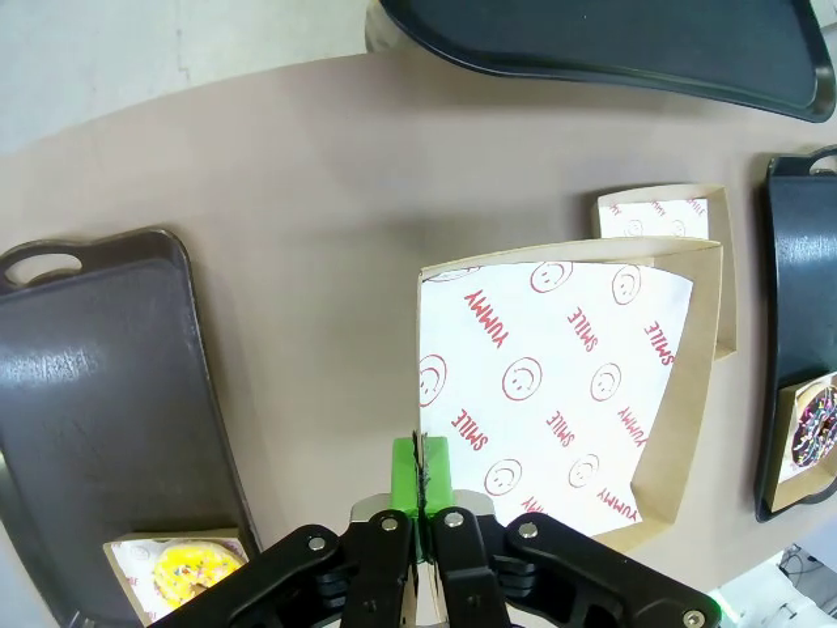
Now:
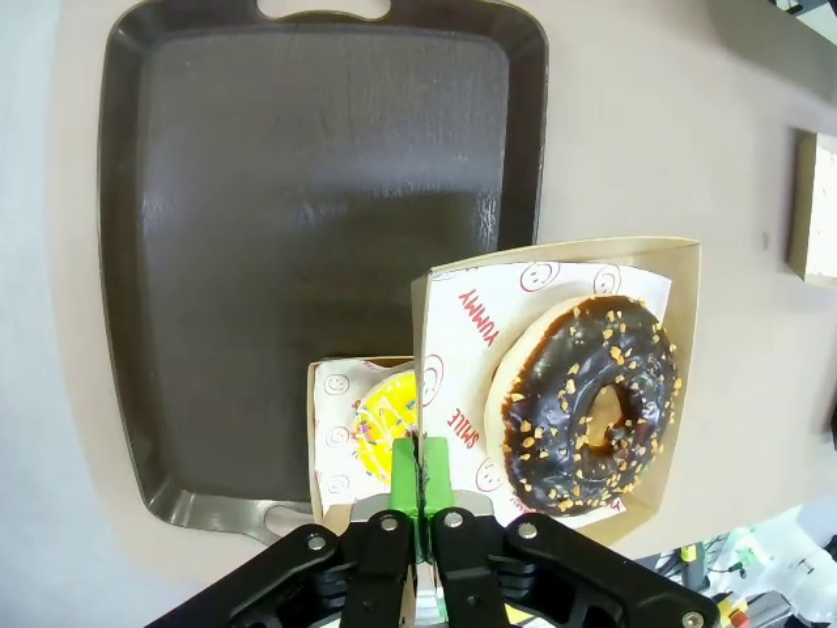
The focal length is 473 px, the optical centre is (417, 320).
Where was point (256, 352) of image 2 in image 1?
[90, 529]
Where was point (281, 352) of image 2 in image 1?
[104, 529]
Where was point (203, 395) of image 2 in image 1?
[72, 557]
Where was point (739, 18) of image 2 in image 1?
[461, 91]
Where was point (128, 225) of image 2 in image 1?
out of view
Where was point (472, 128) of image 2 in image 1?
[167, 345]
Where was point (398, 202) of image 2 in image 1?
[134, 417]
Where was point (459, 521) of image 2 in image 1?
on the gripper
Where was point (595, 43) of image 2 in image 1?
[262, 218]
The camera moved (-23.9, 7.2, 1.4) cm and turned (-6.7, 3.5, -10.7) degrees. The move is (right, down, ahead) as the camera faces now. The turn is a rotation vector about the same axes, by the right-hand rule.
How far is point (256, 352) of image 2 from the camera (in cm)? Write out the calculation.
Match in image 1: (90, 529)
Lens distortion: too large to triangulate
Estimated depth ≈ 31.8 cm
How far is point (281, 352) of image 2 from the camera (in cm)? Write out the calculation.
Match in image 1: (104, 529)
Lens distortion: too large to triangulate
Estimated depth ≈ 32.0 cm
